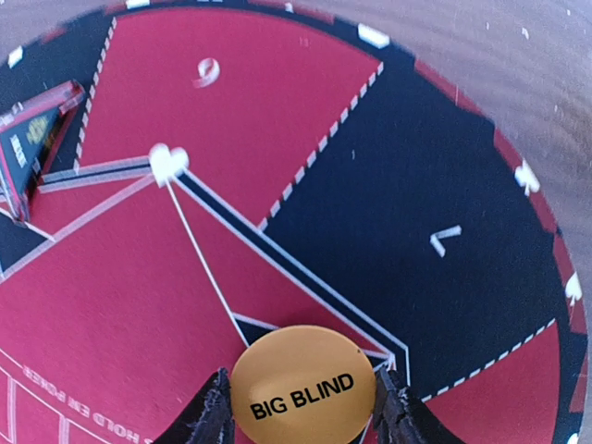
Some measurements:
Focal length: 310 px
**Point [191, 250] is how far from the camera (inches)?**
4.2 in

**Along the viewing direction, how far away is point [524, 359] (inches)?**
4.0 in

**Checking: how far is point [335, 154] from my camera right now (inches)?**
4.5 in

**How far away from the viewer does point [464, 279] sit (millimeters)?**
108 mm

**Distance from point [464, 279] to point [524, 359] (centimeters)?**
5.1 cm

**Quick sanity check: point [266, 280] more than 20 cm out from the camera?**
no

